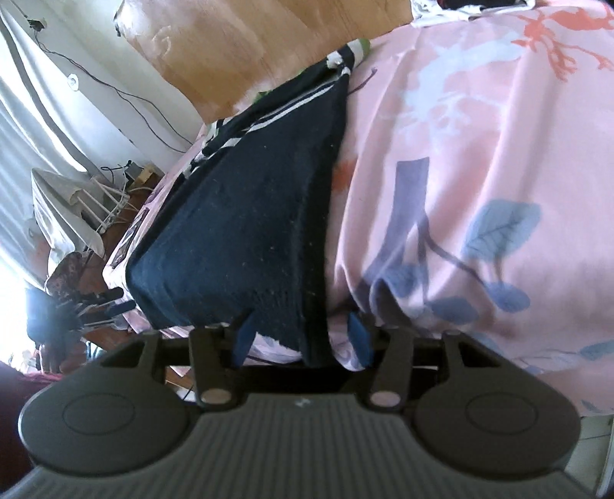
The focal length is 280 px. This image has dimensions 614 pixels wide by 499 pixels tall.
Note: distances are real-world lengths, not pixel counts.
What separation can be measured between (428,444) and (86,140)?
4.237ft

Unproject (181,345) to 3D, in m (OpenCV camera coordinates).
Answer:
(-0.039, 0.032, 0.084)

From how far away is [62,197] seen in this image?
68.0 centimetres

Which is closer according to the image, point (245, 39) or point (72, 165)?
point (245, 39)

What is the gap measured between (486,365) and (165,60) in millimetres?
967

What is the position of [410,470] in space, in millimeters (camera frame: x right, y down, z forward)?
(18, 37, 34)

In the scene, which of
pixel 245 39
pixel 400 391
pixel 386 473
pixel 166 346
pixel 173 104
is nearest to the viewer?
pixel 386 473

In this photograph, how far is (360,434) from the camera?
0.044 meters

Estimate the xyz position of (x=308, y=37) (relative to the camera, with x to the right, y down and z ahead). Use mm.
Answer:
(16, -481, 534)

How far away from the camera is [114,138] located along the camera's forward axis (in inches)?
32.38

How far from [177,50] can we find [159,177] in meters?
0.461

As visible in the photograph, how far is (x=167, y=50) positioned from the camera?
24.93 inches

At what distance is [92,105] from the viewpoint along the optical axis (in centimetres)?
70.2

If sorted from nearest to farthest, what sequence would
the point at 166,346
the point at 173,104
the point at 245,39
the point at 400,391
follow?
the point at 400,391
the point at 166,346
the point at 245,39
the point at 173,104

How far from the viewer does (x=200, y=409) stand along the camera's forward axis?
0.173 feet

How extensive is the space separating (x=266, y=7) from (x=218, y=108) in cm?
38.0

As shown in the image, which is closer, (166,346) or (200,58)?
(166,346)

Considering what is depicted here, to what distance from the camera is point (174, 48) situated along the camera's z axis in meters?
0.627

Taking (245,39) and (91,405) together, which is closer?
(91,405)

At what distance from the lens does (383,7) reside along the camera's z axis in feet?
1.355

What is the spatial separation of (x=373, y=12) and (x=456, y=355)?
2.091 ft

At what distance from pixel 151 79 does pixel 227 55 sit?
333 mm

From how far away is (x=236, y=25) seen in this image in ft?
1.778
